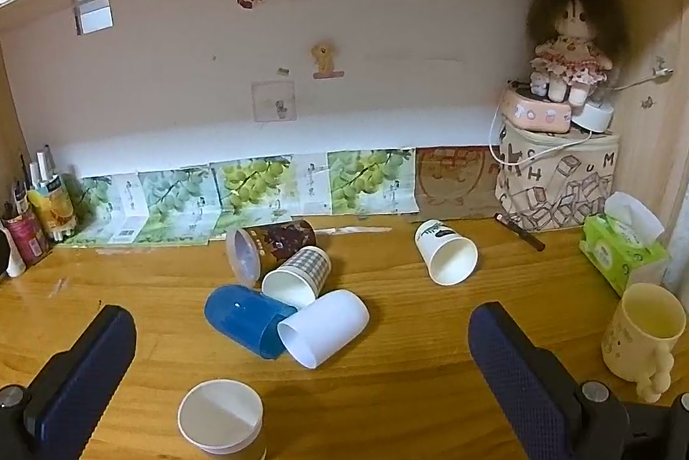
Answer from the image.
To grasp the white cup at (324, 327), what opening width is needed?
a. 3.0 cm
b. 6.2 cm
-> b
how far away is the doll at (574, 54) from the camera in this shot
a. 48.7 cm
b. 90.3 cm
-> a
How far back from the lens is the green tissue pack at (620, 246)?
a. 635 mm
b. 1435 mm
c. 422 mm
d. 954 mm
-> c
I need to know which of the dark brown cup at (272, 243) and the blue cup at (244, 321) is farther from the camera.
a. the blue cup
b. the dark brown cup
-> b
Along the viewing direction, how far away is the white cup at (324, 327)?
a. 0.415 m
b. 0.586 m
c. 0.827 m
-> a
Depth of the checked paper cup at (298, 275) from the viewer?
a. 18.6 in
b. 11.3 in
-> a
